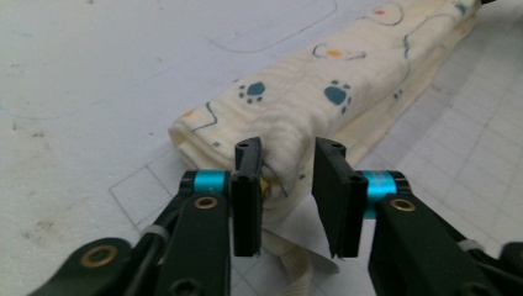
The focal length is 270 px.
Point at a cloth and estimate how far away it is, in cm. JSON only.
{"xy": [334, 93], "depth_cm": 12.6}
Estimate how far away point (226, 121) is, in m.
0.12
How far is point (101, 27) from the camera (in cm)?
20.2
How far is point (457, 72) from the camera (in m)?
0.22
